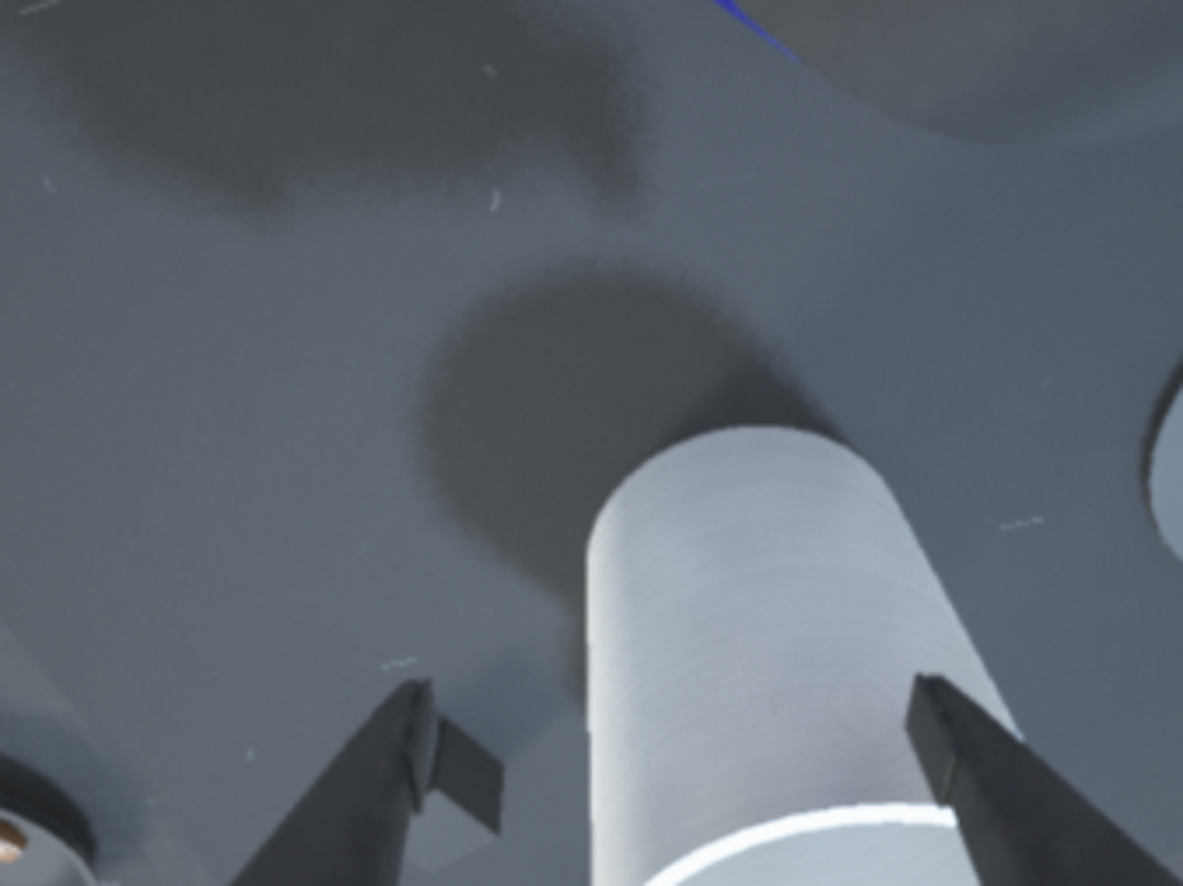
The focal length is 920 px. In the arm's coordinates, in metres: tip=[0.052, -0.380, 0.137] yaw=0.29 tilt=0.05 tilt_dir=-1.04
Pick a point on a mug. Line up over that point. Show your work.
Mug: at (768, 709)
Spot straight below the gripper: (631, 370)
Error right in the image ~ 0.017 m
Error up in the image ~ -0.017 m
Image right, in the arm's axes = (cos(yaw), sin(yaw)) = (cos(0.29), sin(0.29)) = (0.958, 0.286)
Image up, in the arm's axes = (-sin(yaw), cos(yaw)) = (-0.286, 0.958)
Move = error right * image right + error up * image up = 0.017 * (0.958, 0.286) + (-0.017) * (-0.286, 0.958) = (0.021, -0.011) m
Goal = tip + move = (0.052, -0.380) + (0.021, -0.011) = (0.073, -0.391) m
Length of the move = sqrt(0.021**2 + (-0.011)**2) = 0.024 m
Lined up to begin with (within 0.02 m)? 0.024 >= 0.02, so no
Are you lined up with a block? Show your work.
Block: at (456, 800)
Spot straight below the gripper: (631, 370)
Error right in the image ~ -0.048 m
Error up in the image ~ -0.117 m
Image right, in the arm's axes = (cos(yaw), sin(yaw)) = (cos(0.29), sin(0.29)) = (0.958, 0.286)
Image up, in the arm's axes = (-sin(yaw), cos(yaw)) = (-0.286, 0.958)
Move = error right * image right + error up * image up = -0.048 * (0.958, 0.286) + (-0.117) * (-0.286, 0.958) = (-0.013, -0.126) m
Goal = tip + move = (0.052, -0.380) + (-0.013, -0.126) = (0.039, -0.506) m
Length of the move = sqrt((-0.013)**2 + (-0.126)**2) = 0.127 m
Lined up (within 0.02 m)? 0.127 >= 0.02, so no
